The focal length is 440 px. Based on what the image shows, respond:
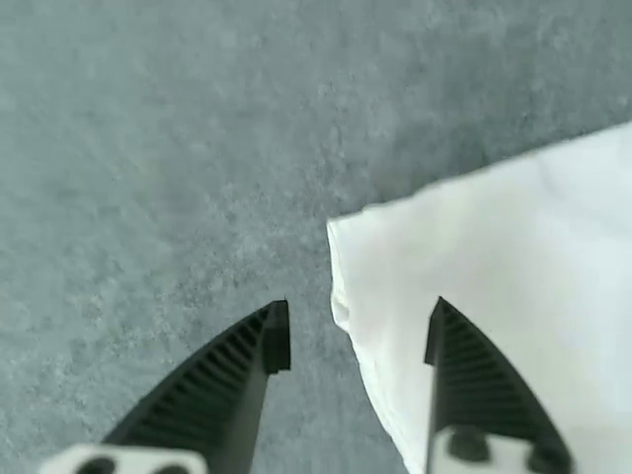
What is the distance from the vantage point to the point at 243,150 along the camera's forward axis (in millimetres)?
259

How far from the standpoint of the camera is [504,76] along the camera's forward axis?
24.1 centimetres

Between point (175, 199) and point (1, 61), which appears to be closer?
point (175, 199)

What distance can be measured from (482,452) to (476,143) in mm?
192

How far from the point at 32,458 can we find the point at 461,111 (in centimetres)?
29.7

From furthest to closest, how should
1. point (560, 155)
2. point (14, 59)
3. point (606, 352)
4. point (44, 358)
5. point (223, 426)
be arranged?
point (14, 59)
point (44, 358)
point (560, 155)
point (606, 352)
point (223, 426)

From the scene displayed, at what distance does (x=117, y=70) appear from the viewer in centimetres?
29.0

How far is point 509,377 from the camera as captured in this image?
0.093 m

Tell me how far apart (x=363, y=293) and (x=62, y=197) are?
0.635 ft

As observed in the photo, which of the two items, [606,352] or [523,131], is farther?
[523,131]

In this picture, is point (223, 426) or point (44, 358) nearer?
point (223, 426)

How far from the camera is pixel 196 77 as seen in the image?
277mm

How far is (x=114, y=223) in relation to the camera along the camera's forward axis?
0.859 ft

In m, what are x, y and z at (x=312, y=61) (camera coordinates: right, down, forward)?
(-0.001, -0.104, 0.265)

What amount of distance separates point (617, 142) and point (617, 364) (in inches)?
4.22

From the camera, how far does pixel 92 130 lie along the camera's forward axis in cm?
28.2

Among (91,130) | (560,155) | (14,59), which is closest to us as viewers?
(560,155)

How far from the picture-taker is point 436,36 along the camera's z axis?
254mm

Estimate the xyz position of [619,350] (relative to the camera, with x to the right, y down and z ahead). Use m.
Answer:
(0.137, 0.051, 0.200)

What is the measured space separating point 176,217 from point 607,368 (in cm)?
22.8

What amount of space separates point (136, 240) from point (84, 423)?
0.330 feet

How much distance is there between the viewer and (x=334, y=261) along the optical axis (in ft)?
0.748

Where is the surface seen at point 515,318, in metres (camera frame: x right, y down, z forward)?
(0.095, 0.038, 0.211)
